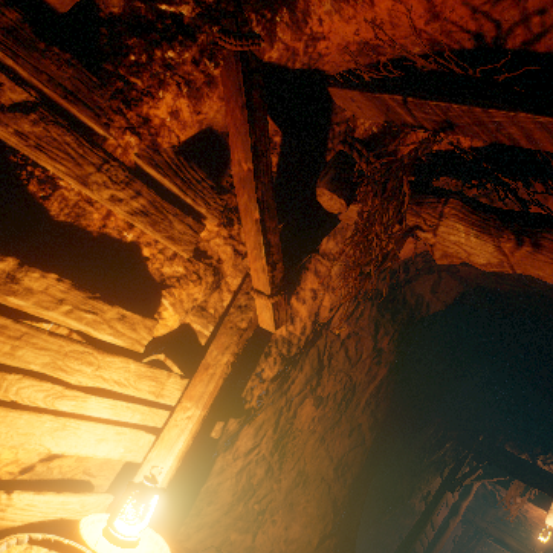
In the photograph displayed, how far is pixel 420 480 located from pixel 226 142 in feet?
30.4

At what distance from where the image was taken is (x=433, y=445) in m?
9.77

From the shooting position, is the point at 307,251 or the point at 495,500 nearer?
the point at 307,251

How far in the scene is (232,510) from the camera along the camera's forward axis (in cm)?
547

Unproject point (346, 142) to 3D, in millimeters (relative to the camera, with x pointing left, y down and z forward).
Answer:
(-476, -860, 3429)

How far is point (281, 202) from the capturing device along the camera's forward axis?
3.54 m

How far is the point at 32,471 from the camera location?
3727mm

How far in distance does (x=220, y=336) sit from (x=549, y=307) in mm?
4268

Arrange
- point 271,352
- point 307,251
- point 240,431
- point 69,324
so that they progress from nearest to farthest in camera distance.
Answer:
point 69,324 < point 307,251 < point 271,352 < point 240,431

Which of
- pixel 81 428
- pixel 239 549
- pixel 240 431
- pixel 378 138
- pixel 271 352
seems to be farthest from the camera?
pixel 239 549

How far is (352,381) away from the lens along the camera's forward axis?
6.12 m

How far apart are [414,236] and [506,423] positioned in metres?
8.83

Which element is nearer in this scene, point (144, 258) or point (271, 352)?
point (144, 258)

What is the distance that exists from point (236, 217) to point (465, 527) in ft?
51.7

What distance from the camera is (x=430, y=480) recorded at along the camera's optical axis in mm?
10242

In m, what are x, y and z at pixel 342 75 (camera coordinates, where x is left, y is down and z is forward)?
(-0.43, -1.21, 3.25)

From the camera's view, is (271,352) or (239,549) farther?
(239,549)

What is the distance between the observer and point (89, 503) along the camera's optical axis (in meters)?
3.33

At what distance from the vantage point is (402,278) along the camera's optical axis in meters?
5.96

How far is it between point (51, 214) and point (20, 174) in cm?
23

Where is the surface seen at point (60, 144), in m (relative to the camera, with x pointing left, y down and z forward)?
(1.04, -0.61, 2.62)

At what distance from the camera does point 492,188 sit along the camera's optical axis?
3900mm

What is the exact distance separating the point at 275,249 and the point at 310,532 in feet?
15.0
